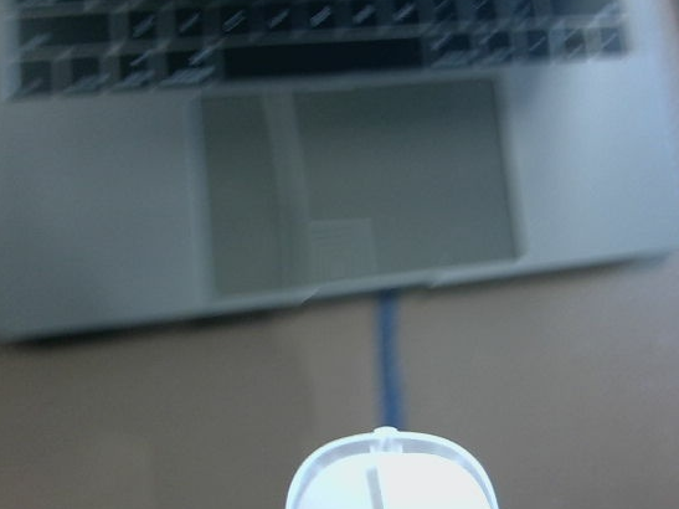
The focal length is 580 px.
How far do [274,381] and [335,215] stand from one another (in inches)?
2.94

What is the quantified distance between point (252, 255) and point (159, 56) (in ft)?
0.308

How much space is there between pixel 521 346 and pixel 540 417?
0.105ft

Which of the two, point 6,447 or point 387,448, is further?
point 6,447

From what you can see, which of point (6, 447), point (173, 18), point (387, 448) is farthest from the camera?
point (173, 18)

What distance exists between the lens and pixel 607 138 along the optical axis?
10.68 inches

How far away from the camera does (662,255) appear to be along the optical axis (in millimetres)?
273

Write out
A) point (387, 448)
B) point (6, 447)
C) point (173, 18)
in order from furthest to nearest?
1. point (173, 18)
2. point (6, 447)
3. point (387, 448)

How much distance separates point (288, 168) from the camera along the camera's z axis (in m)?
0.249

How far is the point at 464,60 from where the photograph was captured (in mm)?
266

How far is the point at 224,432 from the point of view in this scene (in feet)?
0.774

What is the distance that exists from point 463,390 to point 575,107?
0.143 metres

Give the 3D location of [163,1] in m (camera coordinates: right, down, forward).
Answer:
(-0.076, -0.109, 0.250)

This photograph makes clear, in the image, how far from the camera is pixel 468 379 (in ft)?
0.826

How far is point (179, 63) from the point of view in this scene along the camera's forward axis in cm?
24.8

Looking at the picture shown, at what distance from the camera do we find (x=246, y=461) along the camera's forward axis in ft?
0.773

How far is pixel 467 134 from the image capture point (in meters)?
0.262

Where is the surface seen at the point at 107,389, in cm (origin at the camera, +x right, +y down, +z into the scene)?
(-9.2, 5.4, 23.2)

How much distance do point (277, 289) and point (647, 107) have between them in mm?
198

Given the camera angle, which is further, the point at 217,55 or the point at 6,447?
the point at 217,55

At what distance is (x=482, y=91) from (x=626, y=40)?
0.081 meters

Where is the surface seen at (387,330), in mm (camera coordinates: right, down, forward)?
(21, 33, 250)
